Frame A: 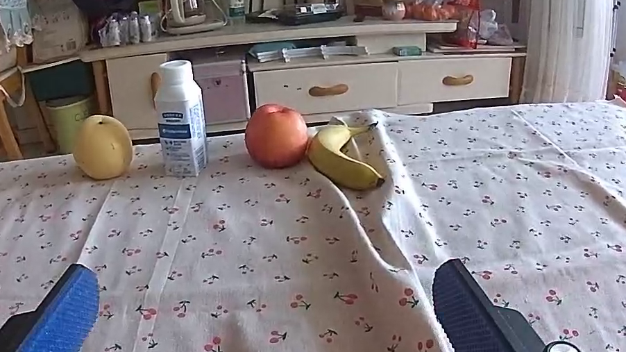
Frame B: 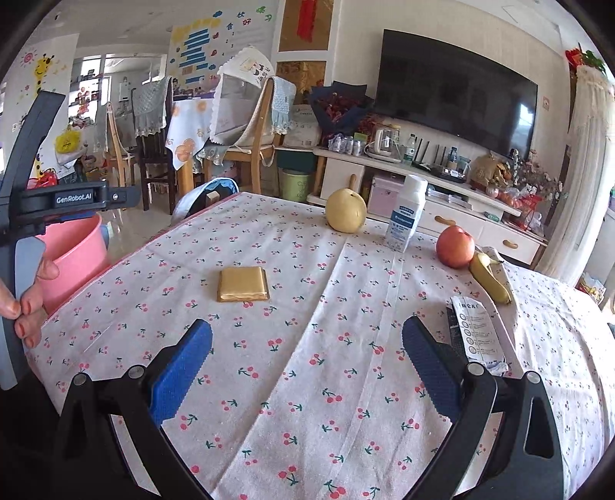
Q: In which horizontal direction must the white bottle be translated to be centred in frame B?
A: left
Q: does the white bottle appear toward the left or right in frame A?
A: left
